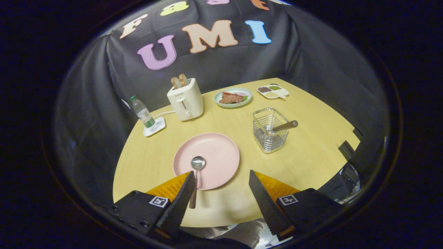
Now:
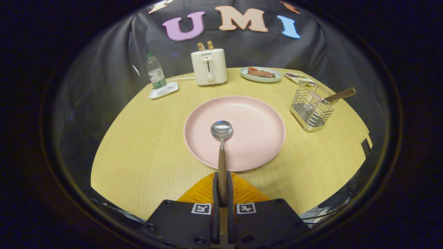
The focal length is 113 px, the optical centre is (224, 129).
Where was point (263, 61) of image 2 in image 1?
[238, 77]
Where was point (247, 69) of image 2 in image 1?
[221, 94]
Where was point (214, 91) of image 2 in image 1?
[193, 126]
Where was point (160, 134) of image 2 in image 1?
[160, 168]
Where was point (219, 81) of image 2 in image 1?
[196, 115]
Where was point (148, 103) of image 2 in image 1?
[144, 140]
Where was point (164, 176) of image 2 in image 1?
hidden
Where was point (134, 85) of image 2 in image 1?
[128, 119]
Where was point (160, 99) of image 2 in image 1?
[153, 136]
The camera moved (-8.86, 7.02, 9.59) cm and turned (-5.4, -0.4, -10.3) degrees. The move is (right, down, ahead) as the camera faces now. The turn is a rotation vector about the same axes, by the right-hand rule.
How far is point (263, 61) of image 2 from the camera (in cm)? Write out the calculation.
Same point in image 1: (238, 77)
Lens distortion: too large to triangulate
Depth ≈ 64.4 cm
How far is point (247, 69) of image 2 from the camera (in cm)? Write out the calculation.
Same point in image 1: (221, 94)
Lens distortion: too large to triangulate
Depth ≈ 51.8 cm
